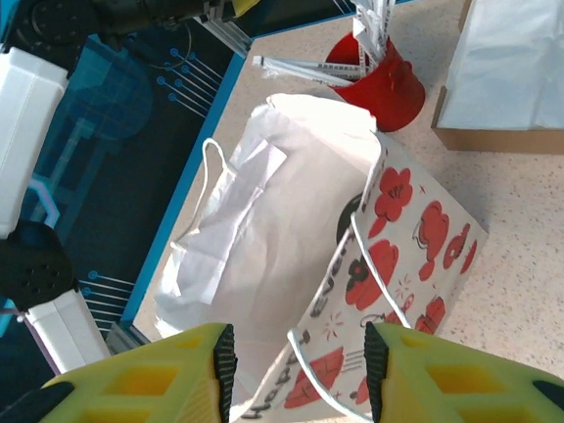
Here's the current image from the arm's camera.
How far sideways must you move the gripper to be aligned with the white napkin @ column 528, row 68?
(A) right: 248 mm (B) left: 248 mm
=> (A)
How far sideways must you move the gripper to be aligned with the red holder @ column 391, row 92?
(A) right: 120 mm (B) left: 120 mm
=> (A)
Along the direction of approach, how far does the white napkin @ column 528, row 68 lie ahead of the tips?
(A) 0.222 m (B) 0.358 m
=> (B)
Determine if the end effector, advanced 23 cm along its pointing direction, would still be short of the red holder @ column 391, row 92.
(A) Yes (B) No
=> (A)
